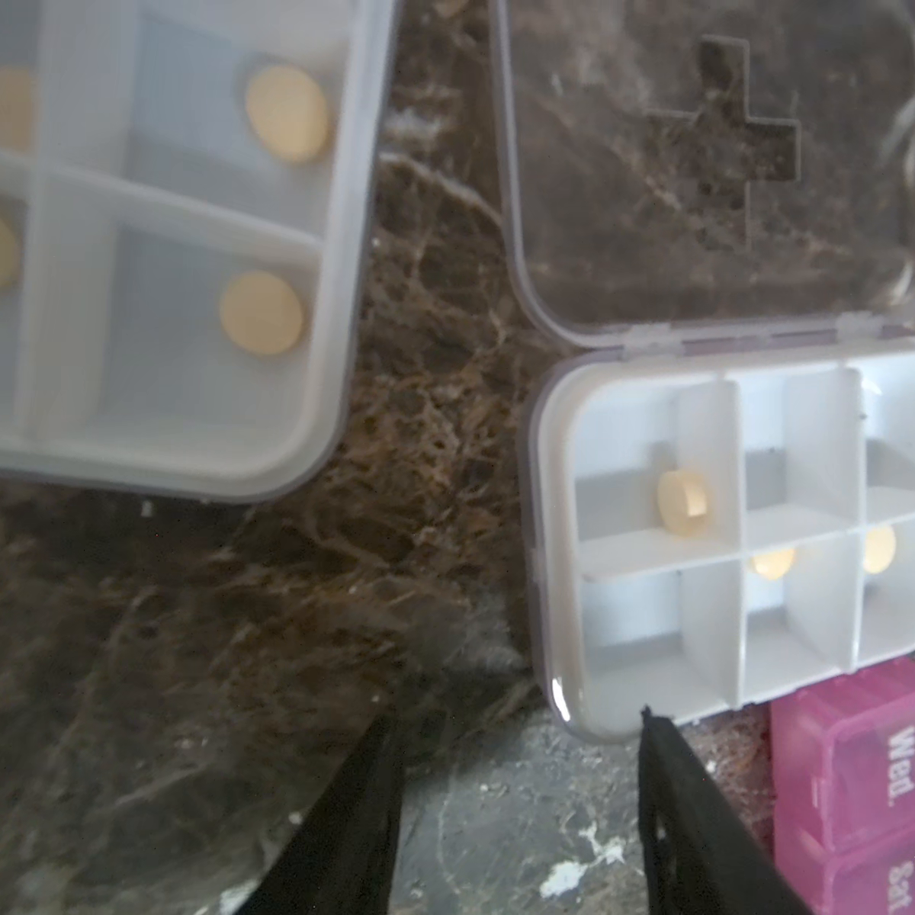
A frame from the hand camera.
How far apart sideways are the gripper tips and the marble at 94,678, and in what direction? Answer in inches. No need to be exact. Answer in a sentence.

The horizontal offset in the image from the tool tip to the marble at 94,678 is 3 in to the left.

